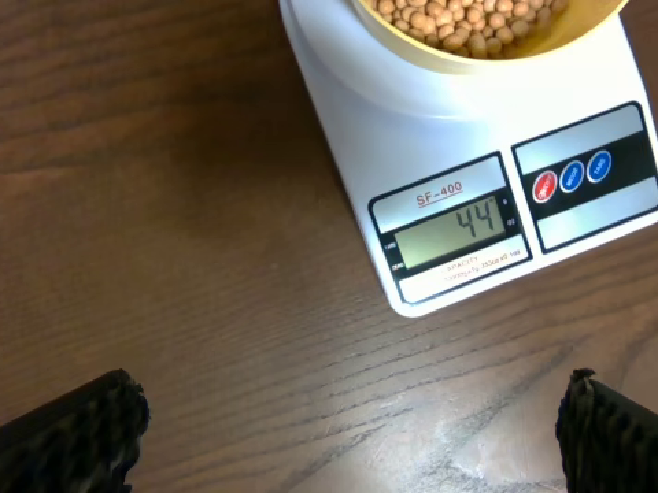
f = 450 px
Prompt: What is the camera-frame offset (left/right, up/down, forward/back) of the scale at (501, 165) relative to the display at (465, 226)? Give it in centimetres.
Response: Right: 1.6 cm; up: 2.9 cm; back: 0.3 cm

Prompt: Is the gripper opening of 0.8 cm wide enough to fit around the display? Reply YES or NO.
Response: NO

